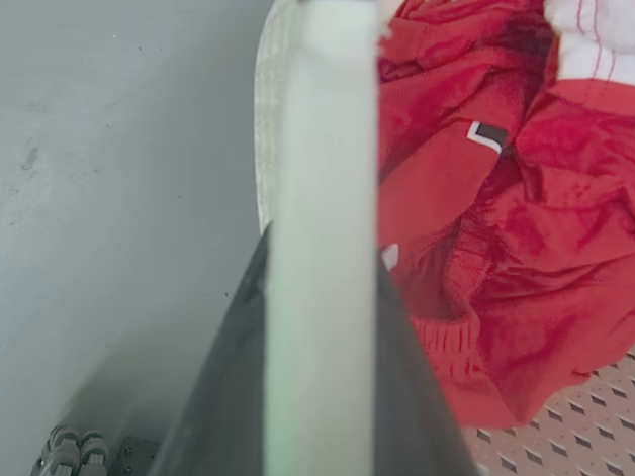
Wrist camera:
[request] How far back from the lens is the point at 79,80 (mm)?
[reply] 358 mm.
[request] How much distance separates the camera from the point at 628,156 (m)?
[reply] 0.197 m.
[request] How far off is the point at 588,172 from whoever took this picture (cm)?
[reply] 19.9 cm.
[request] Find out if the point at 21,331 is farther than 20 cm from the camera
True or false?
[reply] True.
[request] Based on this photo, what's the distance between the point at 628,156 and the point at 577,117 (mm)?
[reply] 27 mm.
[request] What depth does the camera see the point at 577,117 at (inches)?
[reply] 7.7 in.
